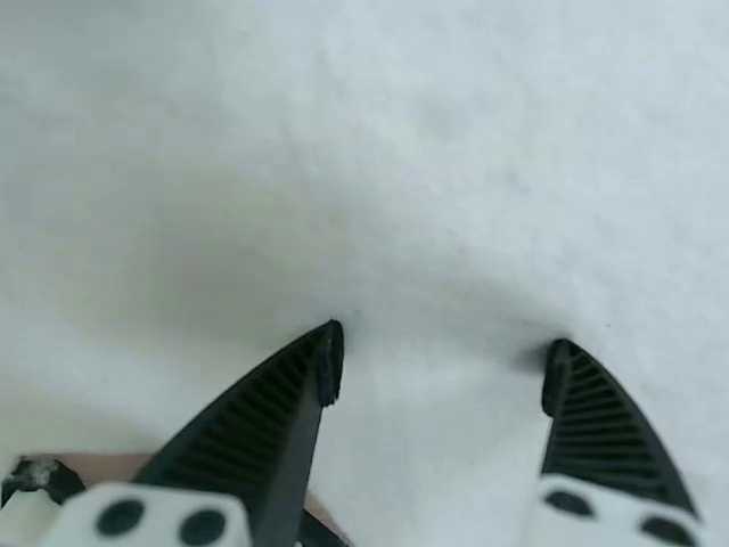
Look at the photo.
[request] What's the range from the camera to the surface at (660, 372)?
[reply] Roughly 12.5 cm.
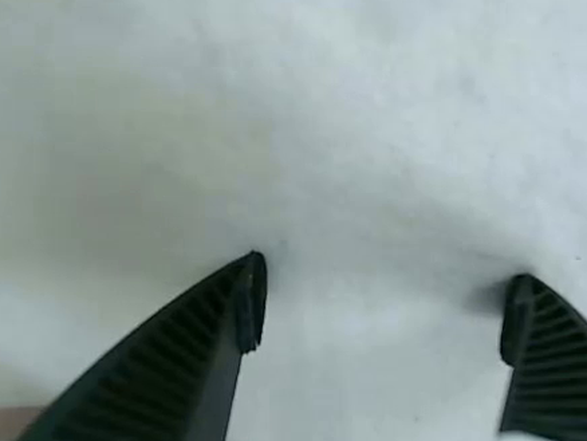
[request] What's the range from the camera to the surface at (275, 36)?
[reply] Roughly 10.7 cm.
